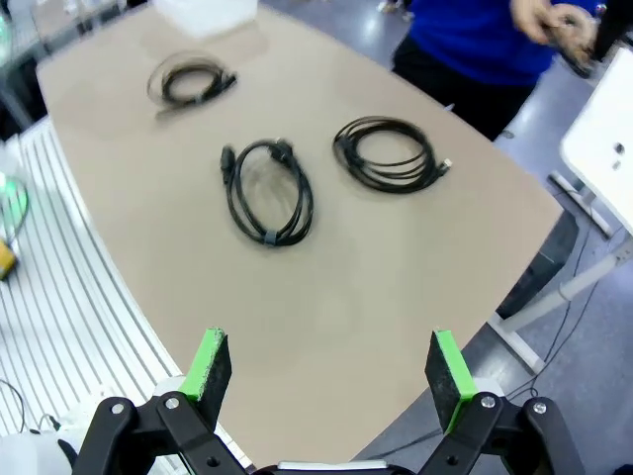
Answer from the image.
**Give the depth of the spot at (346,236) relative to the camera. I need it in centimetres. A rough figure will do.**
47 cm.

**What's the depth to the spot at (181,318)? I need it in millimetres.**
408 mm.

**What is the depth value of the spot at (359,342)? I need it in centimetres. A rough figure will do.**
40 cm.

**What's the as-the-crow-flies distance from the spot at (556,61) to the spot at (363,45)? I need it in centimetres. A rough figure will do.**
180 cm.

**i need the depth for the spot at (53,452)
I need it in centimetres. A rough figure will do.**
27 cm.

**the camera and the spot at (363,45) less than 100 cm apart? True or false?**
False.

